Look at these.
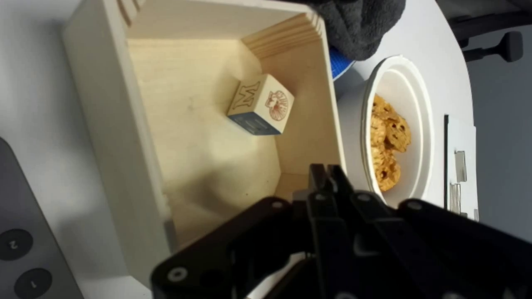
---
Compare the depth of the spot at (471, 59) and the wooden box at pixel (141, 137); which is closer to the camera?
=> wooden box at pixel (141, 137)
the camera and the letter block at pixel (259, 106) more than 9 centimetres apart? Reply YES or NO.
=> YES
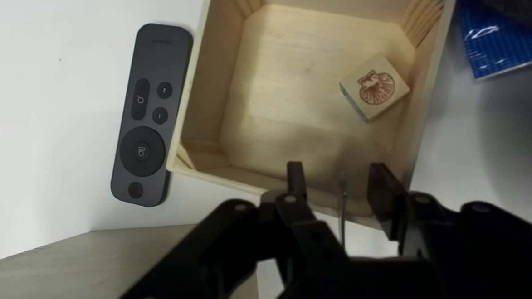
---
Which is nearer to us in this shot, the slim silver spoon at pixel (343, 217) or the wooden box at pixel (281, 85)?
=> slim silver spoon
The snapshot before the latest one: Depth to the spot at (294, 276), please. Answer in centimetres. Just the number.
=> 8.7
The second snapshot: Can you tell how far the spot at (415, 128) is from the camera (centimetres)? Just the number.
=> 16.4
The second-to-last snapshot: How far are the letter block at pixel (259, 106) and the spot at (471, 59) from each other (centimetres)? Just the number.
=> 138.9
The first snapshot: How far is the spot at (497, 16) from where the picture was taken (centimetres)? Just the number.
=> 101.9
